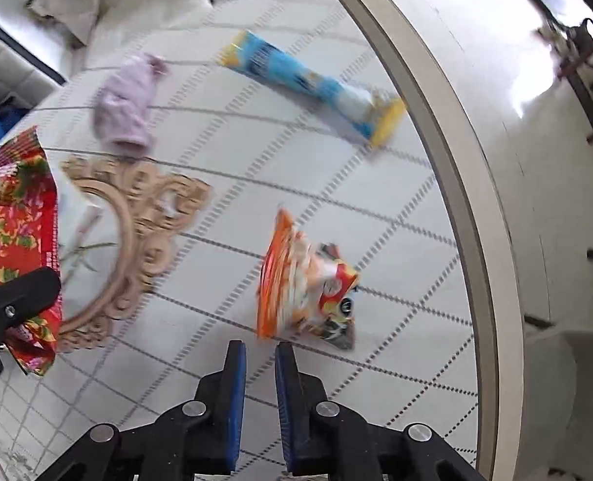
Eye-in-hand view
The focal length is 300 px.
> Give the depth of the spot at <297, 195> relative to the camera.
Roughly 238 mm.
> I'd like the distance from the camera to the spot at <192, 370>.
Its depth is about 230 mm.
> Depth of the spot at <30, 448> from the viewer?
Estimated at 232 mm.
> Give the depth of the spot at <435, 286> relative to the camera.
It's about 222 mm away.
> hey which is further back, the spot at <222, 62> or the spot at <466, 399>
Probably the spot at <222, 62>.
